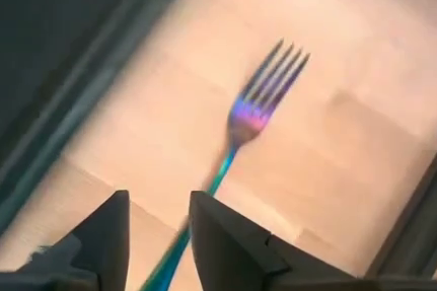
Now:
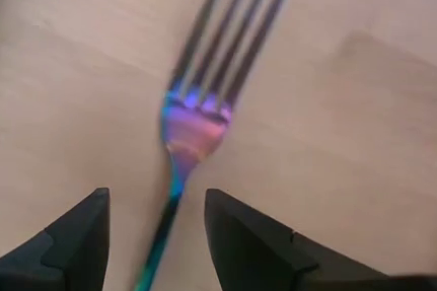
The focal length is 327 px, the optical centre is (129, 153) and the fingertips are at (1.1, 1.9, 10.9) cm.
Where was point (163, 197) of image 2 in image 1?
[223, 158]
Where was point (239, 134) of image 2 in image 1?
[270, 138]
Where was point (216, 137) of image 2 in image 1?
[258, 129]
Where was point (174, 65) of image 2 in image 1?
[242, 88]
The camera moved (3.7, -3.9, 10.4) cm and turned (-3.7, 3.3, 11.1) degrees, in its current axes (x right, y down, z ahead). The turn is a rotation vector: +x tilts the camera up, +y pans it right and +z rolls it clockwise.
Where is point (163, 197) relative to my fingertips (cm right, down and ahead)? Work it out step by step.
Same point in image 1: (223, 158)
Lens distortion: small
With the camera's turn undone = (223, 158) rotated by (3.7, -3.3, -11.1) degrees = (200, 121)
Shift in y = 121 − 197 = -76 px
Pixels from centre = 121 − 153 = -32 px
Depth = (focal length × move down − pixels from centre × move ahead) / shift = (327 × (-3.9) − (-32) × 10.4) / (-76) = (-1275.3 − (-332.8)) / (-76) = -942.5 / (-76) = 12.4 cm
Right of the camera = (x − centre x) × depth / focal length = (163 − 129) × 12.4 / 327 = 1.3 cm
Down from the camera = (y − centre y) × depth / focal length = (197 − 153) × 12.4 / 327 = 1.7 cm
From the fingertips = (right, down, depth) − fingertips = (1.3, 1.7, 12.4) − (1.1, 1.9, 10.9) = (0.2, -0.2, 1.5) cm
Between the fingers? no
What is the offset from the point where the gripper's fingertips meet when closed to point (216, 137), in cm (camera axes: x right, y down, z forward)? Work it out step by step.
Same point in image 1: (258, 129)
Lens distortion: small
With the camera's turn undone = (258, 129) rotated by (3.7, -3.3, -11.1) degrees = (229, 86)
Shift in y = 86 − 137 = -51 px
Pixels from centre = 86 − 153 = -67 px
Depth = (focal length × move down − pixels from centre × move ahead) / shift = (327 × (-3.9) − (-67) × 10.4) / (-51) = (-1275.3 − (-696.8)) / (-51) = -578.5 / (-51) = 11.3 cm
Right of the camera = (x − centre x) × depth / focal length = (216 − 129) × 11.3 / 327 = 3.0 cm
Down from the camera = (y − centre y) × depth / focal length = (137 − 153) × 11.3 / 327 = -0.6 cm
From the fingertips = (right, down, depth) − fingertips = (3.0, -0.6, 11.3) − (1.1, 1.9, 10.9) = (1.9, -2.5, 0.4) cm
Between the fingers? no
